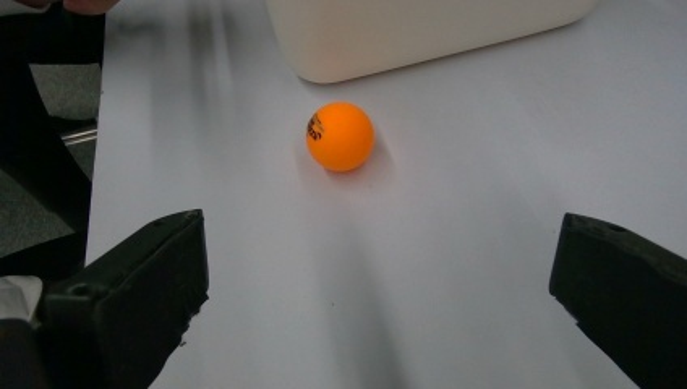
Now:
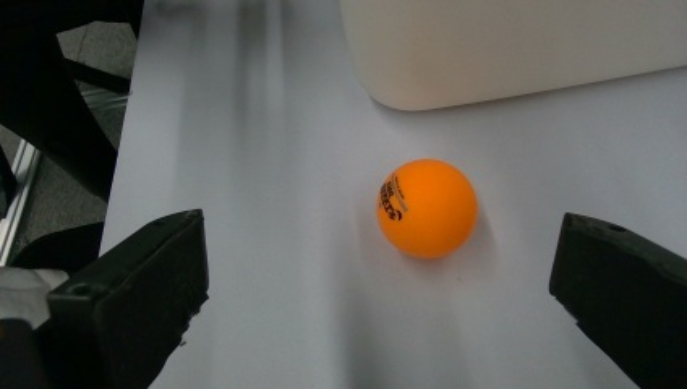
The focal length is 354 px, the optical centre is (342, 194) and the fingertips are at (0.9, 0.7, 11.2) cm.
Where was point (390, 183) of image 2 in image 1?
[312, 119]
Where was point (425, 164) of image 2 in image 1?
[337, 104]
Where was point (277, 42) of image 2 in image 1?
[223, 48]
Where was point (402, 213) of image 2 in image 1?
[321, 133]
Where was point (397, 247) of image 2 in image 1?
[322, 163]
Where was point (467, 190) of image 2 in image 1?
[366, 120]
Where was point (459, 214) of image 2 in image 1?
[361, 135]
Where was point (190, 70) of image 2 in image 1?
[155, 74]
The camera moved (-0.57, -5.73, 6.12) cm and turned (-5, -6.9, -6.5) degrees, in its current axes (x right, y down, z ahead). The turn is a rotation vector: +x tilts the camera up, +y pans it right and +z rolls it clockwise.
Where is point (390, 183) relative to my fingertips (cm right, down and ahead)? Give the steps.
In image 1: (312, 119)
Lens distortion: small
Corrected for the turn = (312, 119) rotated by (5, 6.9, 6.5) degrees = (365, 86)
Shift in y = 86 - 183 = -97 px
Pixels from centre = 86 - 194 = -108 px
Depth = (focal length * move down - pixels from centre * move ahead) / shift = (354 * (-5.73) - (-108) * 6.12) / (-97) = (-2028.42 - (-660.96)) / (-97) = -1367.46 / (-97) = 14.1 cm
Right of the camera = (x - centre x) * depth / focal length = (390 - 342) * 14.1 / 354 = 1.9 cm
Down from the camera = (y - centre y) * depth / focal length = (183 - 194) * 14.1 / 354 = -0.4 cm
From the fingertips = (right, down, depth) - fingertips = (1.9, -0.4, 14.1) - (0.9, 0.7, 11.2) = (1.0, -1.1, 2.9) cm
If I closed now, would that point be between the fingertips? no
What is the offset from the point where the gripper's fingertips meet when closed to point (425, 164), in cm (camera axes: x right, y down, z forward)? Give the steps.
In image 1: (337, 104)
Lens distortion: small
Corrected for the turn = (337, 104) rotated by (5, 6.9, 6.5) degrees = (393, 72)
Shift in y = 72 - 164 = -92 px
Pixels from centre = 72 - 194 = -122 px
Depth = (focal length * move down - pixels from centre * move ahead) / shift = (354 * (-5.73) - (-122) * 6.12) / (-92) = (-2028.42 - (-746.64)) / (-92) = -1281.78 / (-92) = 13.9 cm
Right of the camera = (x - centre x) * depth / focal length = (425 - 342) * 13.9 / 354 = 3.3 cm
Down from the camera = (y - centre y) * depth / focal length = (164 - 194) * 13.9 / 354 = -1.2 cm
From the fingertips = (right, down, depth) - fingertips = (3.3, -1.2, 13.9) - (0.9, 0.7, 11.2) = (2.4, -1.9, 2.7) cm
If I closed now, would that point be between the fingertips? no
